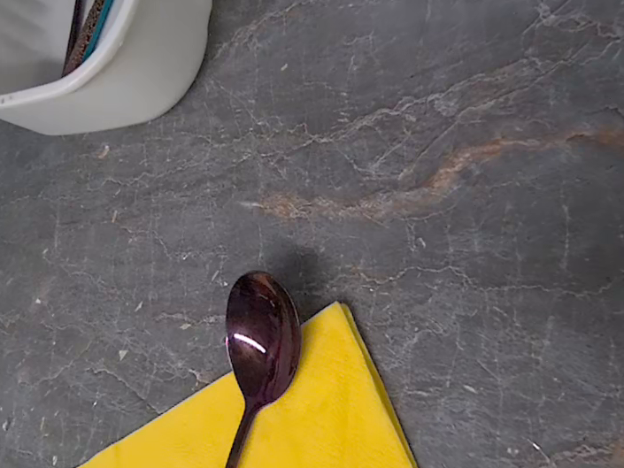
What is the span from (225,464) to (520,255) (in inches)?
5.84

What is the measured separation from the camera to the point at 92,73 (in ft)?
0.844

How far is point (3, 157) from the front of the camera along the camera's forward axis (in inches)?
15.23

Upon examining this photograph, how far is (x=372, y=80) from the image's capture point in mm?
269

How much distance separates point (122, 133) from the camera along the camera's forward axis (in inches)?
13.27

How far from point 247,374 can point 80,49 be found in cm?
23.0

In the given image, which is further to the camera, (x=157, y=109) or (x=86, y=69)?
(x=157, y=109)

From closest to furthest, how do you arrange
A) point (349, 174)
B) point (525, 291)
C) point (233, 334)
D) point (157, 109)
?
1. point (525, 291)
2. point (233, 334)
3. point (349, 174)
4. point (157, 109)

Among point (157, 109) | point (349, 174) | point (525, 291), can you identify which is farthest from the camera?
point (157, 109)

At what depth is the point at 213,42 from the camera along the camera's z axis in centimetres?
31.9

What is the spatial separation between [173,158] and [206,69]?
4.8 centimetres

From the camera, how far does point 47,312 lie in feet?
1.095

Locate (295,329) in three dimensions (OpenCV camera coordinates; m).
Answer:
(-0.008, 0.037, 0.239)

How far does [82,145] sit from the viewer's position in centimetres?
35.2

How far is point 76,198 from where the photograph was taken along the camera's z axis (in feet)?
1.129

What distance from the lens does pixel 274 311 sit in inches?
9.28

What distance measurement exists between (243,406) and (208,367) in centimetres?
2.8

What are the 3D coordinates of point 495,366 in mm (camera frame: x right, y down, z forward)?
(66, 46, 216)

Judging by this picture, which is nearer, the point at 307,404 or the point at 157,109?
the point at 307,404

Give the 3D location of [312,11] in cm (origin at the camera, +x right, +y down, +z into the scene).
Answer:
(-0.1, -9.9, 29.3)

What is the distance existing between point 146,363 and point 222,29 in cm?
16.7

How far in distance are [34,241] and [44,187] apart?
31 mm

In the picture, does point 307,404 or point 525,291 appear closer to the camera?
point 525,291
